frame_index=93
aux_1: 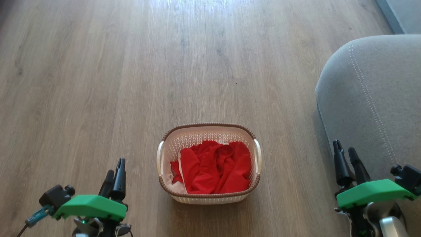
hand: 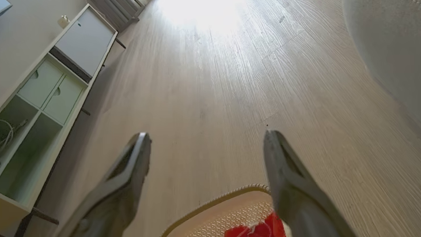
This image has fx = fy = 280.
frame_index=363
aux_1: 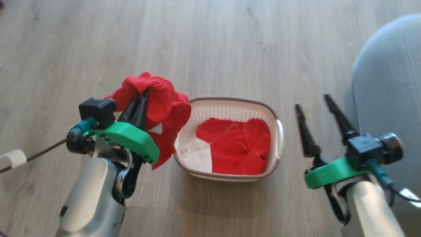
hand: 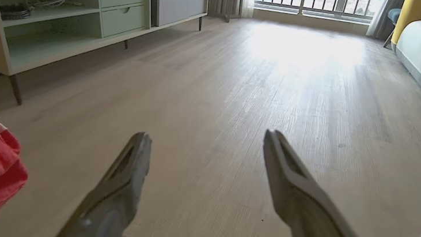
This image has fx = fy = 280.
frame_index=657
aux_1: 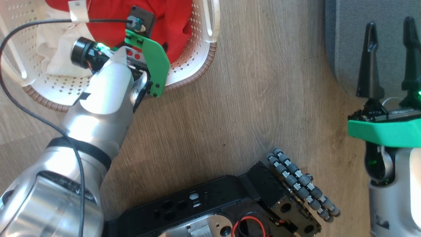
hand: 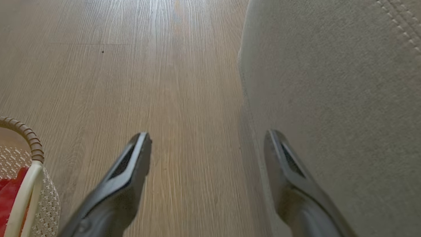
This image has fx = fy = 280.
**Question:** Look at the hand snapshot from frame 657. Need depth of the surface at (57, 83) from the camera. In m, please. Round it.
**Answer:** 0.5 meters

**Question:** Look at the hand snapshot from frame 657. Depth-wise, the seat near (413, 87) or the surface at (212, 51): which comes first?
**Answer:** The seat near (413, 87)

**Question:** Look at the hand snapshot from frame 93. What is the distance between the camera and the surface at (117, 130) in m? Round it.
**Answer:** 1.5 meters

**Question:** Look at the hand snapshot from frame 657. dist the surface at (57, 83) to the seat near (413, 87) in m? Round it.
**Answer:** 0.6 meters

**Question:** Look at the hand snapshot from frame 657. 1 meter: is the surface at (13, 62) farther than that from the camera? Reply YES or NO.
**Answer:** NO

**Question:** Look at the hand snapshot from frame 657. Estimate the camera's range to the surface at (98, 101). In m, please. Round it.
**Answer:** 0.5 meters

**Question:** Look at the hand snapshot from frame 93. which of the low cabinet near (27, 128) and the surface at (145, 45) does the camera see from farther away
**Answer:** The surface at (145, 45)

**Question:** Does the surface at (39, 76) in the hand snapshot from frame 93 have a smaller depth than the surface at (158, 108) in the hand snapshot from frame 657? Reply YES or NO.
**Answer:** NO

